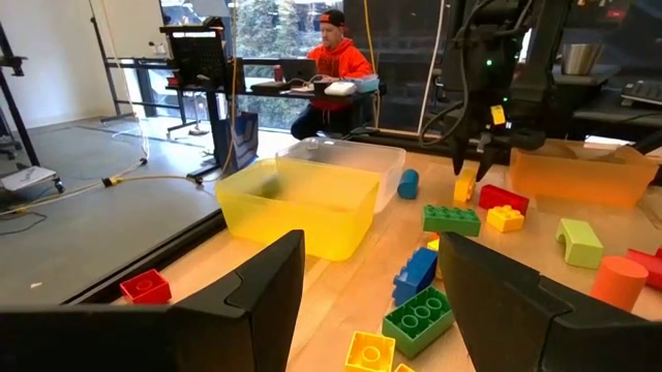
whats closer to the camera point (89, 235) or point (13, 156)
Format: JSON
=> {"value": "point (89, 235)"}
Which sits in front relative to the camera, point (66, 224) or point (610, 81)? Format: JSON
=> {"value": "point (610, 81)"}
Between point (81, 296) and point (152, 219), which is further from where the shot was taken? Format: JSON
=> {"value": "point (152, 219)"}
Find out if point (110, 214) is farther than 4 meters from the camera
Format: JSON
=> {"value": false}
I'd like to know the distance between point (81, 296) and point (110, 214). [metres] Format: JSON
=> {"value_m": 2.38}
